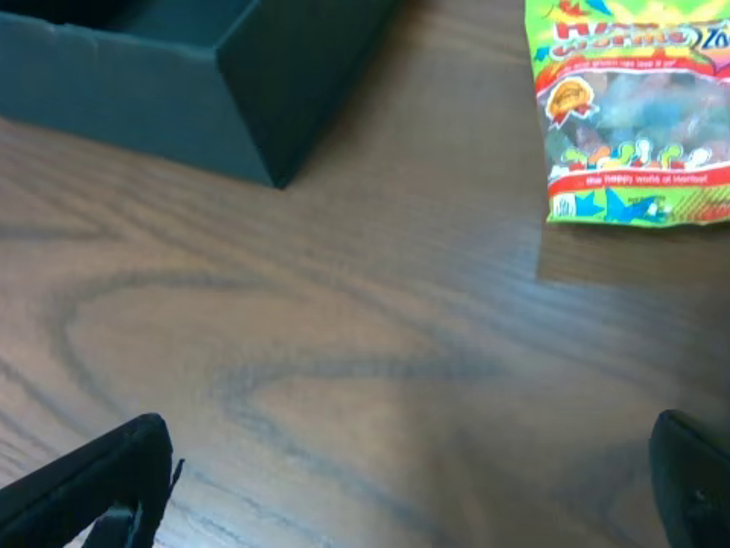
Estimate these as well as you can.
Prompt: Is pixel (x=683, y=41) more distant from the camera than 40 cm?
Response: no

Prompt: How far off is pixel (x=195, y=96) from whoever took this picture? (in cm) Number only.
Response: 21.2

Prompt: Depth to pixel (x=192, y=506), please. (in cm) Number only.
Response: 18.5

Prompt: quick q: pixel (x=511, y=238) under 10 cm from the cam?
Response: no

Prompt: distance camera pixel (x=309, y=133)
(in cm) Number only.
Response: 26.3

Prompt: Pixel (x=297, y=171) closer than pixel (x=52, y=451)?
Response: no

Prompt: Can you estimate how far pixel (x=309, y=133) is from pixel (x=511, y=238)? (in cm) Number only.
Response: 12.0

